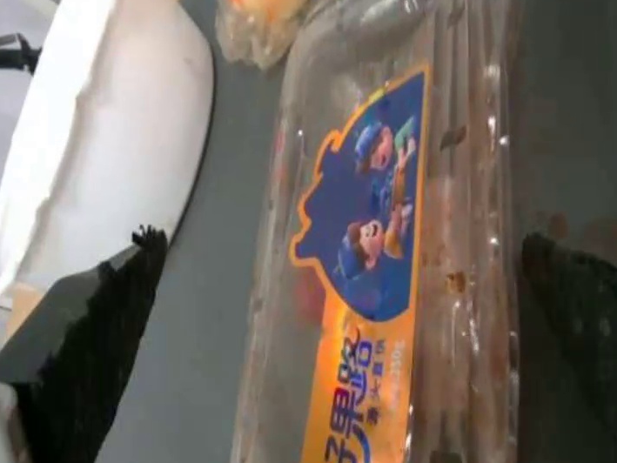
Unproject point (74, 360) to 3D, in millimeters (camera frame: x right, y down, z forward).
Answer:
(-44, 18, 79)

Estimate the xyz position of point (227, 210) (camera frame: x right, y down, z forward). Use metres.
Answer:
(-0.052, -0.010, 0.272)

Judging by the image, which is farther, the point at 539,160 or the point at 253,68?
the point at 253,68

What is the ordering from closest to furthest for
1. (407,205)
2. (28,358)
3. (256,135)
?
(28,358)
(407,205)
(256,135)

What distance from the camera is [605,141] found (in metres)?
0.128

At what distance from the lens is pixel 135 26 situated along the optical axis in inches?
10.33

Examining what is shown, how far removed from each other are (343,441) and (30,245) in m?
0.220

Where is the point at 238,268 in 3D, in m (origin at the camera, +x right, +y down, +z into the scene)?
(-0.041, 0.016, 0.249)

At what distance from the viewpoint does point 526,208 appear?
0.457ft

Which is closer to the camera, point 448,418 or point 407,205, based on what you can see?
point 448,418

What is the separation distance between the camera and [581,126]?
0.438ft

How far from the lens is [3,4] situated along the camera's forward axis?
31.22 inches

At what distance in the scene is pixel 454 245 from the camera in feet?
0.372

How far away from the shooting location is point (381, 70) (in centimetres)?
15.4

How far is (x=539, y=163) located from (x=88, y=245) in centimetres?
25.5

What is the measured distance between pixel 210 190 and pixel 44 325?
0.708ft

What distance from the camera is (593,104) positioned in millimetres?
133

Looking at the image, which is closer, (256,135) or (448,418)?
(448,418)

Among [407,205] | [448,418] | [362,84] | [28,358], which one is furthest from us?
[362,84]

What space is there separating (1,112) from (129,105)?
103.9cm

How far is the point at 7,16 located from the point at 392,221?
0.964 metres

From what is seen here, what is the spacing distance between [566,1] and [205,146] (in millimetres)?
234

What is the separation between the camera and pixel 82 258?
0.903ft
